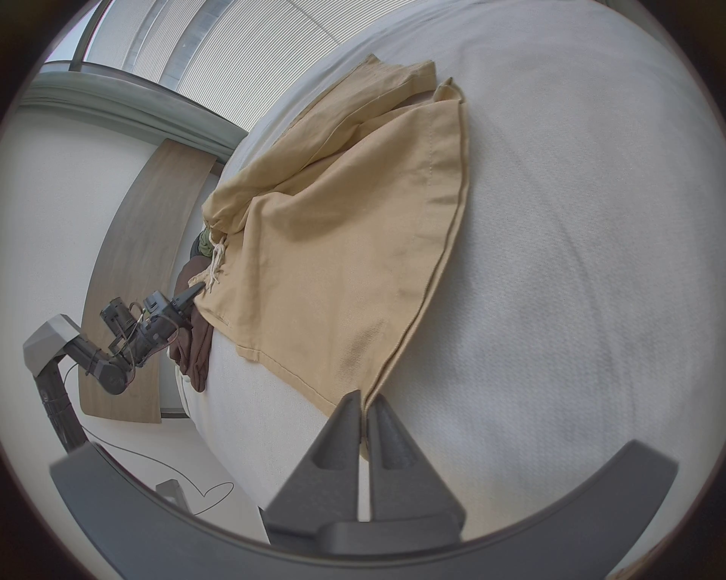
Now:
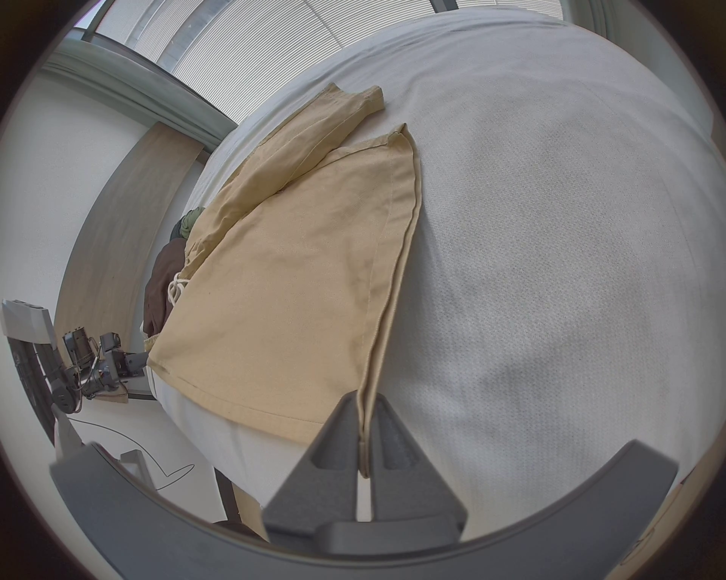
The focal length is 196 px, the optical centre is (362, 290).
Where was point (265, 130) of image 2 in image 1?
[279, 129]
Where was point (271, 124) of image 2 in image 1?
[285, 122]
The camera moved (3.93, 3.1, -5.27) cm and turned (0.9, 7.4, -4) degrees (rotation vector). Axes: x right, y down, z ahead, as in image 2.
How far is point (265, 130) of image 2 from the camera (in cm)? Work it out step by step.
Match in image 1: (279, 129)
Lens distortion: too large to triangulate
Estimated depth ≈ 39.3 cm
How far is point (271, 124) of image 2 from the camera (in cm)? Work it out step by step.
Match in image 1: (285, 122)
Lens distortion: too large to triangulate
Estimated depth ≈ 38.9 cm
